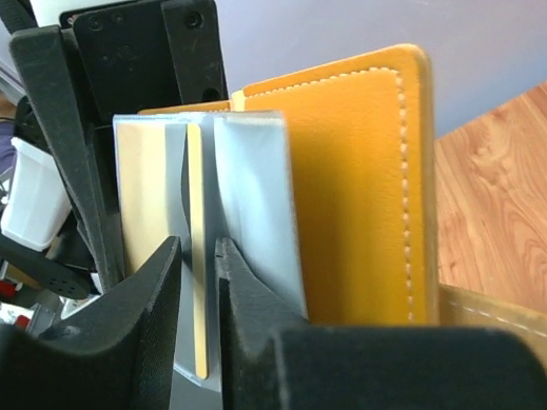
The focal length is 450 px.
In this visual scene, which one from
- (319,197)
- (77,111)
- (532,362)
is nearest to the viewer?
(532,362)

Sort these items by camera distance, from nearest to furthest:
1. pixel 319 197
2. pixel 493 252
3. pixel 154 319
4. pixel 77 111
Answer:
pixel 154 319 → pixel 319 197 → pixel 77 111 → pixel 493 252

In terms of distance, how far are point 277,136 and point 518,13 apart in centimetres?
61.3

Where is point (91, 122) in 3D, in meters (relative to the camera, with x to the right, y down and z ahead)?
(-0.076, -0.034, 0.180)

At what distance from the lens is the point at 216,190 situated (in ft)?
0.44

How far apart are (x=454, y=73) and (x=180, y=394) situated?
627mm

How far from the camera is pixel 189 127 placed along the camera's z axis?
0.13 metres

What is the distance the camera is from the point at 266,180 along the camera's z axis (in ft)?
0.39

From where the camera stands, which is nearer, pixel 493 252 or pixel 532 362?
pixel 532 362

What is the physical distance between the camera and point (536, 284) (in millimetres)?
476

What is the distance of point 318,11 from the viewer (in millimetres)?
595

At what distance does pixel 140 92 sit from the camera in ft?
0.62

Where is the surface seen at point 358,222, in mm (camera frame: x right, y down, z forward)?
(23, 5, 128)

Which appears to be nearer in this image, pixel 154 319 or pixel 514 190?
pixel 154 319

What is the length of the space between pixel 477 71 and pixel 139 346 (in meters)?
0.69

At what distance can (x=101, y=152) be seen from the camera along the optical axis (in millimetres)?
182

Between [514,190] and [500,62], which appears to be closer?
[514,190]

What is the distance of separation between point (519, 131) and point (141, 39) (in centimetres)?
55.4

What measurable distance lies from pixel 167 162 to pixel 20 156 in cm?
26.6

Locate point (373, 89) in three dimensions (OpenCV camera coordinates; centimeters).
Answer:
(2.5, -3.0, 11.9)

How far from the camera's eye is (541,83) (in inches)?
24.60

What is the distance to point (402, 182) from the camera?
0.12 metres

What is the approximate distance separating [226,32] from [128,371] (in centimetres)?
61.1
